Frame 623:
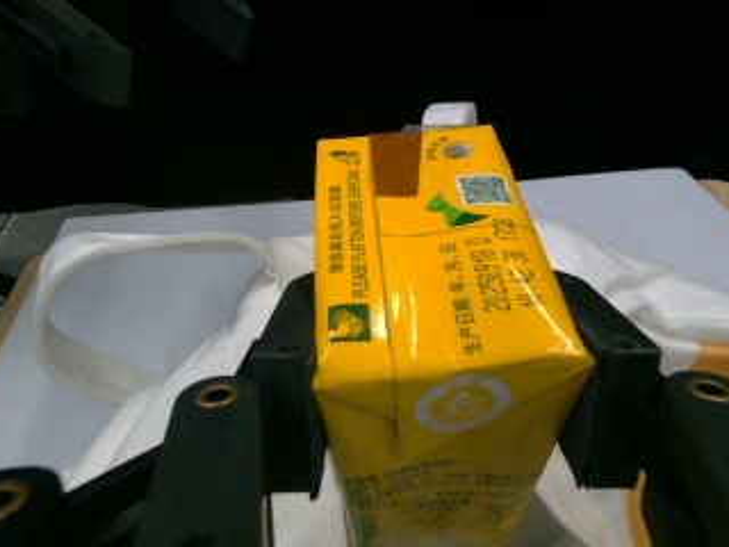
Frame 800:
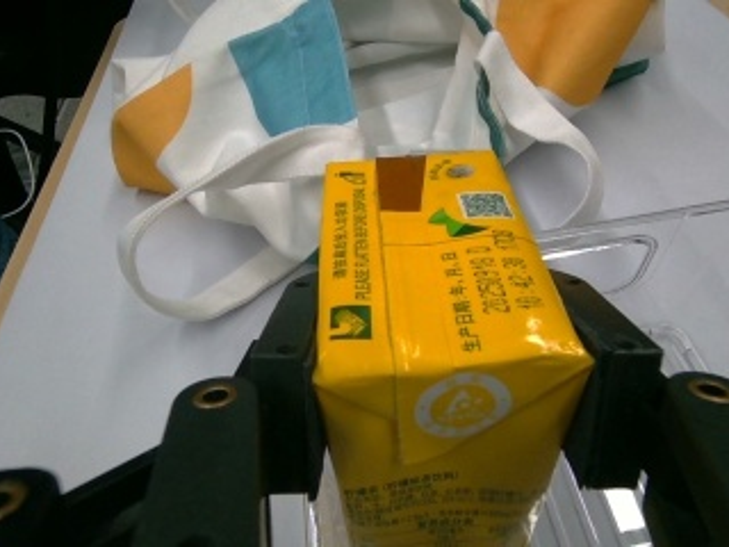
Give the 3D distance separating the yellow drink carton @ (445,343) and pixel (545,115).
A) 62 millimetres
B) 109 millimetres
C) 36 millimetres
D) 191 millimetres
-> D
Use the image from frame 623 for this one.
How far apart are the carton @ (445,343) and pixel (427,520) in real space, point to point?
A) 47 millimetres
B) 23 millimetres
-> A
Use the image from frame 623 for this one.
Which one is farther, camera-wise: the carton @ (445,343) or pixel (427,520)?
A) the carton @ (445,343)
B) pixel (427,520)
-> B
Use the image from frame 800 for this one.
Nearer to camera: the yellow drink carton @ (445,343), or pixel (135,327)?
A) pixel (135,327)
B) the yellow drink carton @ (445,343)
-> B
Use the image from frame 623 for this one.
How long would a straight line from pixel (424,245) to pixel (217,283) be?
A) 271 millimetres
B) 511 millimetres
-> A
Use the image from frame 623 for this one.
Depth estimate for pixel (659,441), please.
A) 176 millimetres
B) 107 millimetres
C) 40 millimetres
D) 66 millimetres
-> D
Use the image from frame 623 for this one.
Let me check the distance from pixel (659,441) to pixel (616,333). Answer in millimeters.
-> 16 millimetres
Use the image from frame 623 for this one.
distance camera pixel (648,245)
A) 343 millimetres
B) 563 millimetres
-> A
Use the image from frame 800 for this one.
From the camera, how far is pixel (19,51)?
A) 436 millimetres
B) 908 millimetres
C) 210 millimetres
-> A
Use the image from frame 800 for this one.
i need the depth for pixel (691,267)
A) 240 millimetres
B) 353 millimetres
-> A
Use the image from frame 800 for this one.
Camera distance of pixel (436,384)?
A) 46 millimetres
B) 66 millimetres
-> B
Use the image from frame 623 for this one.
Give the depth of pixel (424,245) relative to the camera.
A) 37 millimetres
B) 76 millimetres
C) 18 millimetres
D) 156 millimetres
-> B
